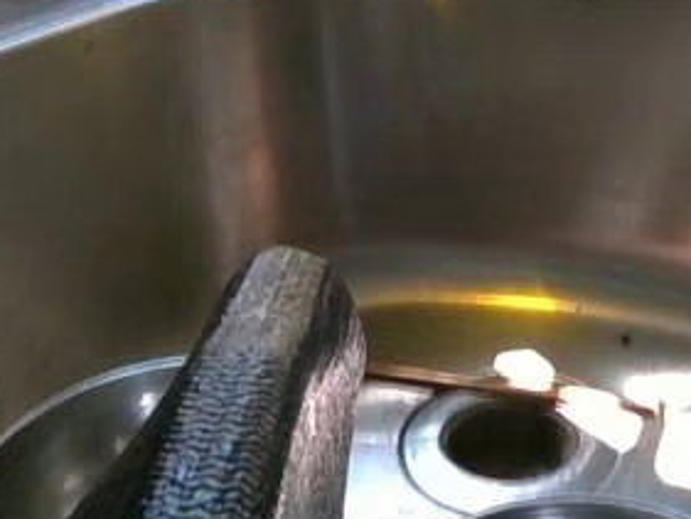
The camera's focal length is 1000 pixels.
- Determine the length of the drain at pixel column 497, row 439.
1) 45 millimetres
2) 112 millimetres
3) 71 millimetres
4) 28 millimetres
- 3) 71 millimetres
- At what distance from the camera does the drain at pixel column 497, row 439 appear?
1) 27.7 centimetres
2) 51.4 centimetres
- 2) 51.4 centimetres
